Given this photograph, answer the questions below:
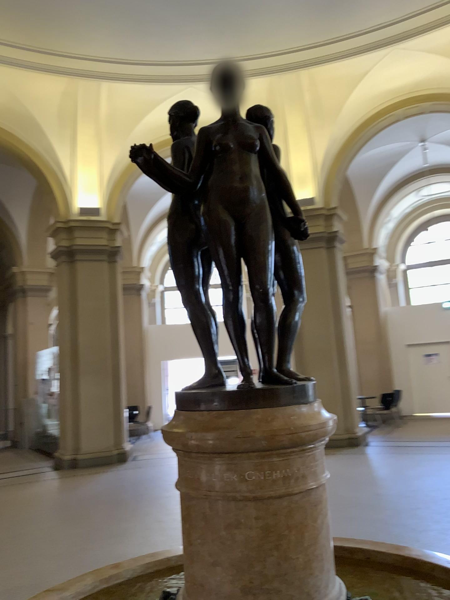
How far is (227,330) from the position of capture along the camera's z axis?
4.84ft

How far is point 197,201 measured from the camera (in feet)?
5.19

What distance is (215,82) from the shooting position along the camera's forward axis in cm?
147

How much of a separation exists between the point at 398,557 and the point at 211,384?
1259 millimetres

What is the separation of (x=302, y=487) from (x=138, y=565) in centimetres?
122

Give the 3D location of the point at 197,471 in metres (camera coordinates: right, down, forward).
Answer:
(-0.08, 0.48, 1.39)

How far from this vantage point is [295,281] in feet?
5.60

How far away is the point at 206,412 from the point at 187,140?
2.85 feet

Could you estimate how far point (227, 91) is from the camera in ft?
4.85

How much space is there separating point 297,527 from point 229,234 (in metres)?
0.82

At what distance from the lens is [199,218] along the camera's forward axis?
1616 mm

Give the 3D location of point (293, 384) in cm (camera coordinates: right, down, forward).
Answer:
(19, 24, 141)

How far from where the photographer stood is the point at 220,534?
1.33 m

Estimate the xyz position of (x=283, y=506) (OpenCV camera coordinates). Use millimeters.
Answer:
(153, 551, 1328)

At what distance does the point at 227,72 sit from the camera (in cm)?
149

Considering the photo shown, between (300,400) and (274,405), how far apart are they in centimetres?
8

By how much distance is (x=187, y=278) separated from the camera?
161cm
